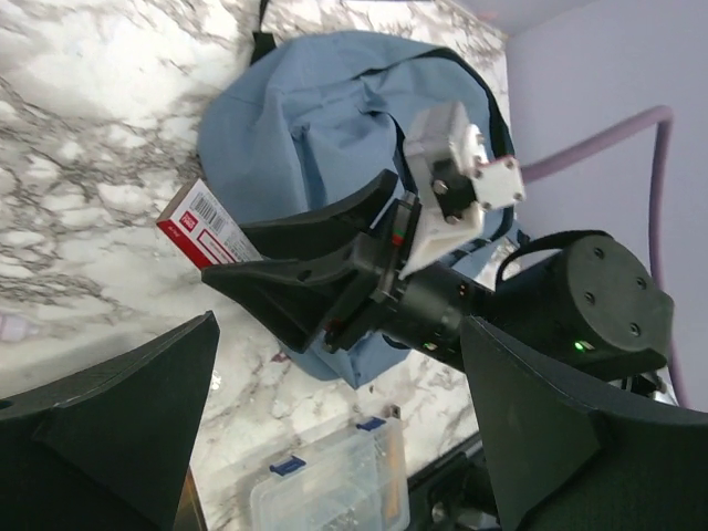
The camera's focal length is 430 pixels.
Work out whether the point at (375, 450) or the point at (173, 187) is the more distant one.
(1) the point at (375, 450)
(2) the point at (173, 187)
1
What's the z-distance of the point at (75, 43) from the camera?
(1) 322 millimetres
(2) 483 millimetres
1
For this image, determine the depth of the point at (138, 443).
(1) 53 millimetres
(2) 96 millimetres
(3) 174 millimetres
2
